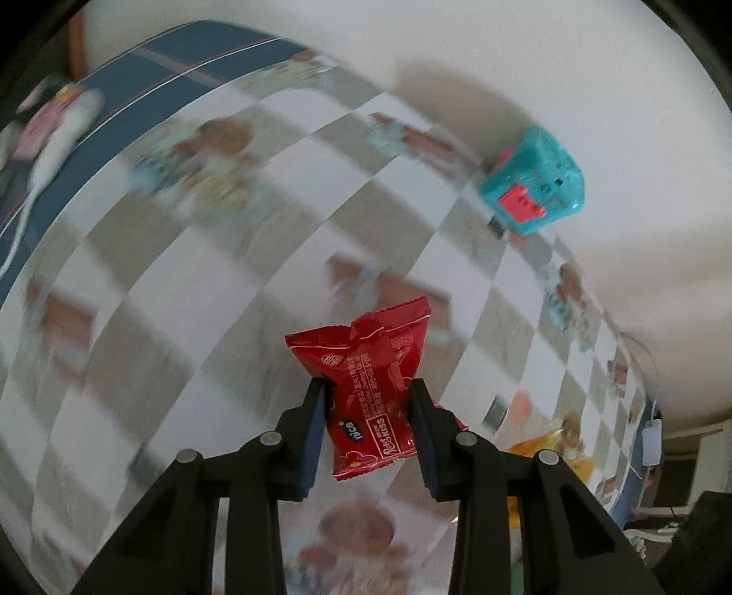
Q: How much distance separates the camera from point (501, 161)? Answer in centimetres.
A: 22.7
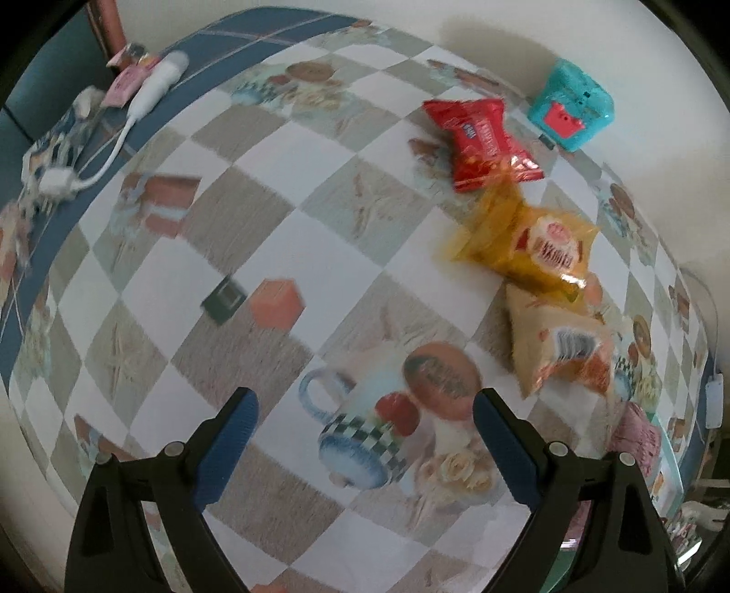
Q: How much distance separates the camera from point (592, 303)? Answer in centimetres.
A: 17.7
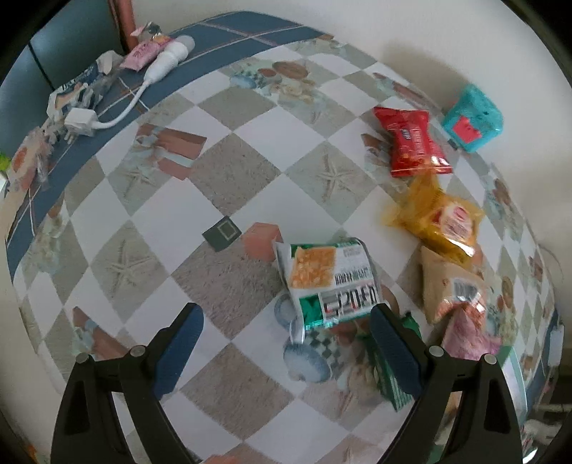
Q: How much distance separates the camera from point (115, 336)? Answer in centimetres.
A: 12.9
